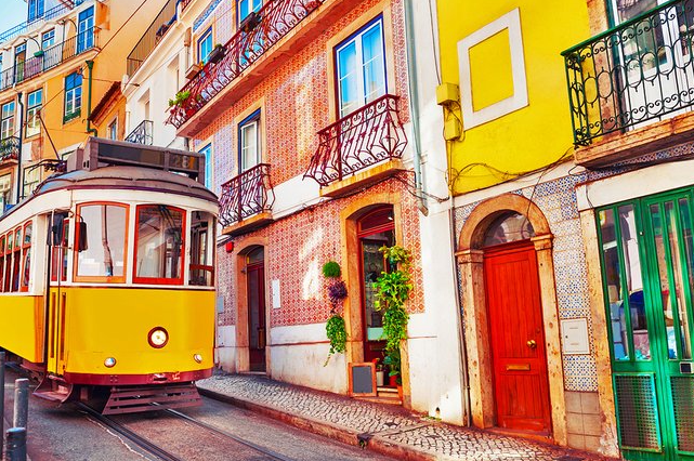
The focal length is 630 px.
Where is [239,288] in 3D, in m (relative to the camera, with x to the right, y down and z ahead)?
(-2.36, 1.27, 13.84)

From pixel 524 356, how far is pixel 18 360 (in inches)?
310

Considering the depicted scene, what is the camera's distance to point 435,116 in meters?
8.60

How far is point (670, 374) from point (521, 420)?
212cm

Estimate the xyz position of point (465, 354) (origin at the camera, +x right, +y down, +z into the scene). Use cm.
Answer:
(149, 156, 788)

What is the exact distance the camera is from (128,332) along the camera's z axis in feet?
25.3

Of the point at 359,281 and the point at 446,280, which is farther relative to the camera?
the point at 359,281

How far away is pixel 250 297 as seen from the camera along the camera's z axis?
45.9ft

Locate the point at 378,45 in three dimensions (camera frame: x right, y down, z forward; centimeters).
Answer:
(51, -299, 1007)

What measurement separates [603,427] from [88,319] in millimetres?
5874

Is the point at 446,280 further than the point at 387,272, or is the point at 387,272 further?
the point at 387,272

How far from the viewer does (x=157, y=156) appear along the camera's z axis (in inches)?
360

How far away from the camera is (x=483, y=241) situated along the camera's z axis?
797cm

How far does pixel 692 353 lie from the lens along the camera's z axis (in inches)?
219

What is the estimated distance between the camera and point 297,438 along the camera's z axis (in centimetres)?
755

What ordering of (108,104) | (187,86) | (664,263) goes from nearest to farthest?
(664,263)
(187,86)
(108,104)

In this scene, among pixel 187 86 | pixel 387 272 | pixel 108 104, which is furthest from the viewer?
pixel 108 104

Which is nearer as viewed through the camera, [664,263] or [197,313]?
[664,263]

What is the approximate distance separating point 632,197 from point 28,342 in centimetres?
781

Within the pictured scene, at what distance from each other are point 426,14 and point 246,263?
23.7 feet

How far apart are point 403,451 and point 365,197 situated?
4431 millimetres

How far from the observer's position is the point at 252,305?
13946 mm

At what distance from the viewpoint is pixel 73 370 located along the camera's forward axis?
7.49m
